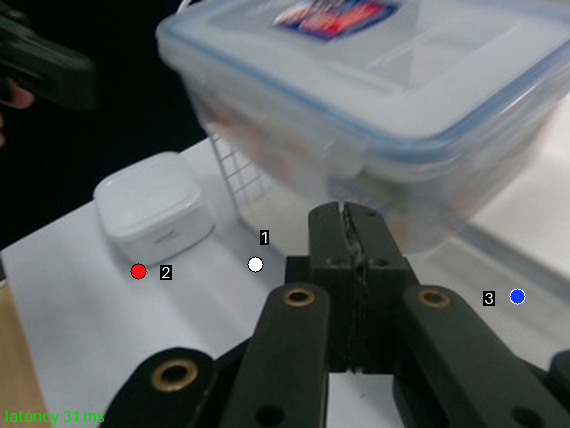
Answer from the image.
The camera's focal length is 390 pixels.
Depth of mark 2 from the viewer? 460 millimeters
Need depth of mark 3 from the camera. 334 millimeters
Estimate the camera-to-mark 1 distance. 436 millimeters
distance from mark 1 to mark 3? 263 millimeters
